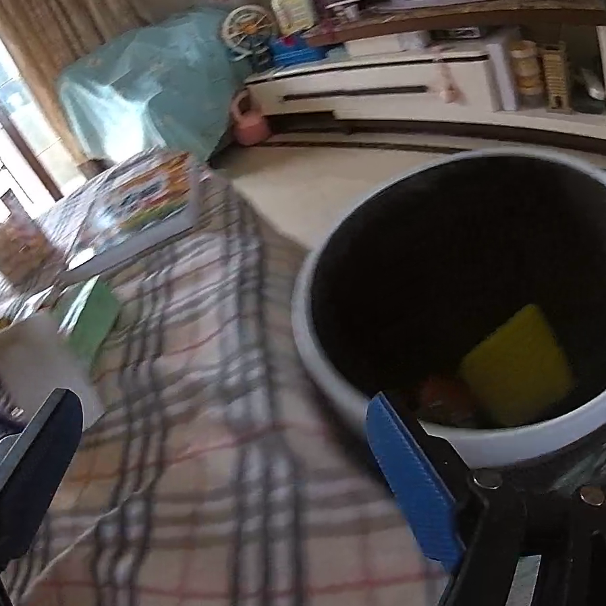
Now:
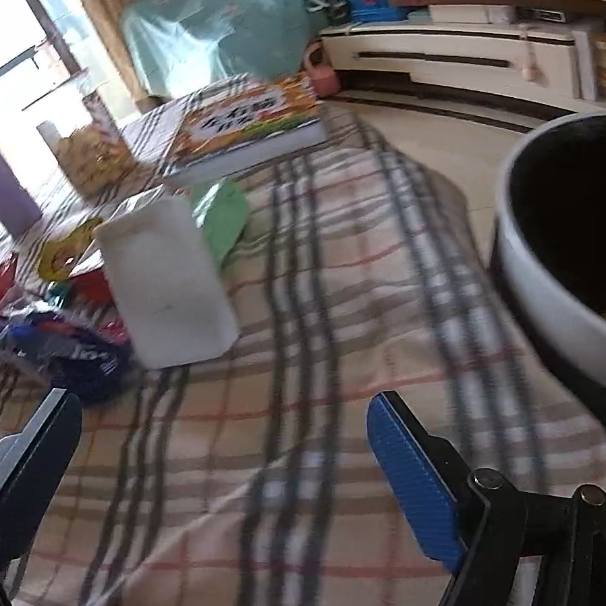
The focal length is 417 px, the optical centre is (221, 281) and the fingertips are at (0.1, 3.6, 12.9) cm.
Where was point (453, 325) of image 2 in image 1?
[240, 403]
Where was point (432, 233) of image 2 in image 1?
[241, 320]
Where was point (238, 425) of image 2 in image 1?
[97, 483]
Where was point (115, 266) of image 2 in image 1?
[3, 370]
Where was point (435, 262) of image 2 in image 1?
[236, 348]
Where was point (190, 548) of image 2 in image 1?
[60, 572]
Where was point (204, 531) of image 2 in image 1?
[68, 559]
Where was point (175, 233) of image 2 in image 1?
[39, 343]
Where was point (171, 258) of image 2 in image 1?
[36, 363]
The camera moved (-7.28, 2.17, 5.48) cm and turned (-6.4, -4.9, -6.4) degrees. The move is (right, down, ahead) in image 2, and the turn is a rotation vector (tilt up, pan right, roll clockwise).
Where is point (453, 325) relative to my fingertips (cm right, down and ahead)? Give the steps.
In image 1: (240, 403)
Lens distortion: too large to triangulate
Depth ≈ 14.6 cm
Right of the camera ≈ 9.2 cm
Down from the camera ≈ 1.7 cm
Offset = (right, down, depth) - fingertips = (9.2, 1.7, 14.6) - (0.1, 3.6, 12.9) = (9.1, -1.9, 1.7) cm
Is that point where the fingertips would close? no
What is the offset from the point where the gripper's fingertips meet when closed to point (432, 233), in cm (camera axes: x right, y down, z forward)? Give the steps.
In image 1: (241, 320)
Lens distortion: too large to triangulate
Depth ≈ 18.4 cm
Right of the camera ≈ 10.3 cm
Down from the camera ≈ -2.4 cm
Offset = (right, down, depth) - fingertips = (10.3, -2.4, 18.4) - (0.1, 3.6, 12.9) = (10.2, -6.0, 5.5) cm
Is that point where the fingertips would close? no
